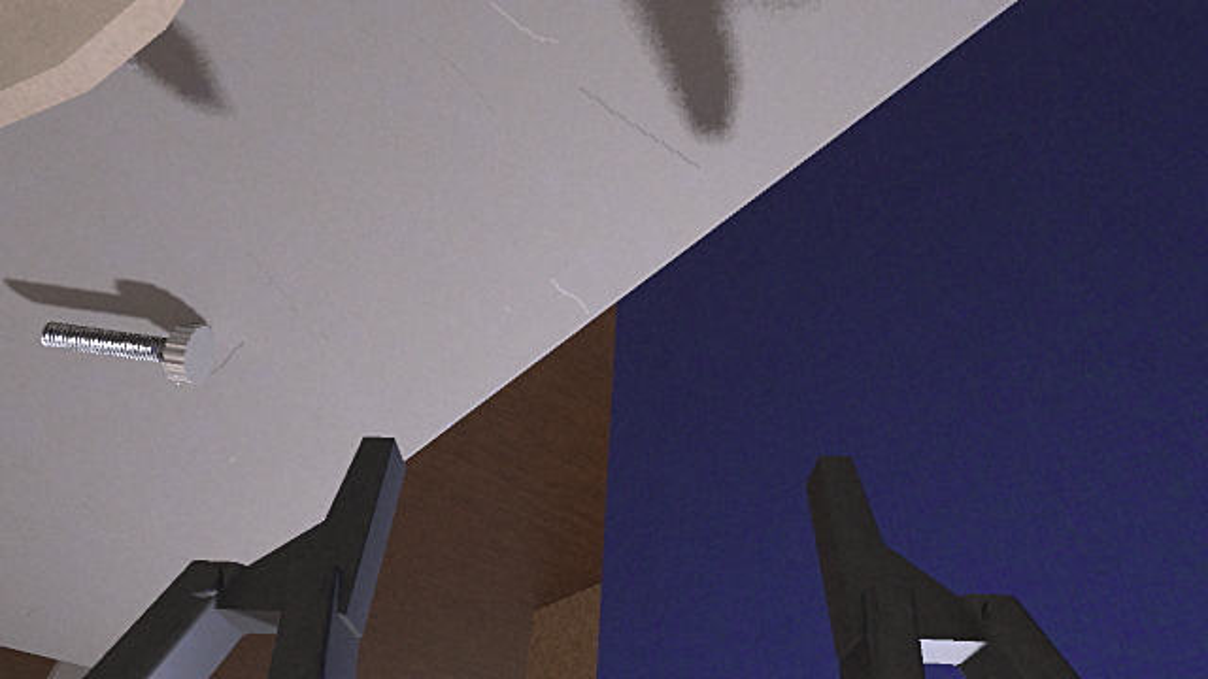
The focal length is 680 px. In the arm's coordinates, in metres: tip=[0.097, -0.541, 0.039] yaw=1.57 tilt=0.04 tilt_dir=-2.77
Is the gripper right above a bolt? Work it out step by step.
Bolt: pixel (174, 351)
Going straight down, the gripper lands at: (615, 290)
Offset right in the picture ~ -0.097 m
Offset up in the picture ~ -0.013 m
Picture right, in the arm's axes = (cos(yaw), sin(yaw)) = (cos(1.57), sin(1.57)) = (0.001, 1.000)
Picture up, in the arm's axes = (-sin(yaw), cos(yaw)) = (-1.000, 0.001)
Move = offset right * picture right + offset up * picture up = -0.097 * (0.001, 1.000) + (-0.013) * (-1.000, 0.001) = (0.013, -0.097) m
New position = tip + move = (0.097, -0.541) + (0.013, -0.097) = (0.110, -0.638) m
Distance to move = sqrt(0.013**2 + (-0.097)**2) = 0.098 m
Lined up (within 0.02 m)? 0.098 >= 0.02, so no
